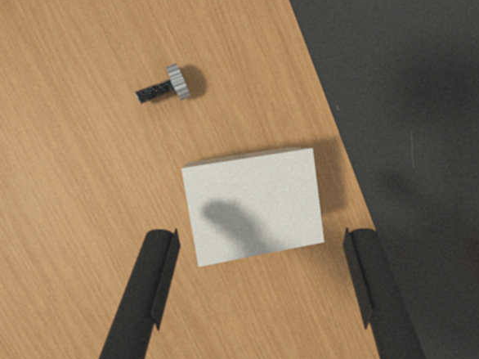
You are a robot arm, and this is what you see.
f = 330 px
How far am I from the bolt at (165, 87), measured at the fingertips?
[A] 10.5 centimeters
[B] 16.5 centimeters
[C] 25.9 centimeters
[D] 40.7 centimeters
A
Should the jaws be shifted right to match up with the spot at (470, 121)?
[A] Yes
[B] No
A
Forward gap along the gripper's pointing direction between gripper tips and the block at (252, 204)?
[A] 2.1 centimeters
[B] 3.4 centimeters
B
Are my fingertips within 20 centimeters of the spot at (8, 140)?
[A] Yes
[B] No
A
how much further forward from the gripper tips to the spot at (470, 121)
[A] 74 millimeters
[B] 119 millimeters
B
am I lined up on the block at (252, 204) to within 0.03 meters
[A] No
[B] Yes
B
